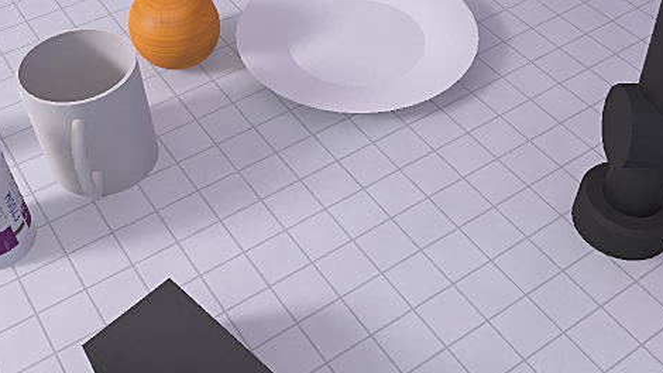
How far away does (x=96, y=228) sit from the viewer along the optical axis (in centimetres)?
60.4

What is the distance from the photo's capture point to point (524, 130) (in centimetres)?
67.1

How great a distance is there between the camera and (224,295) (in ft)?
1.847

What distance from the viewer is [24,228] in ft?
1.892

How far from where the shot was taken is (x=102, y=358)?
0.462m

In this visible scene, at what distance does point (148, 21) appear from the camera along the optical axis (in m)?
0.670

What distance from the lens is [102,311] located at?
1.822ft
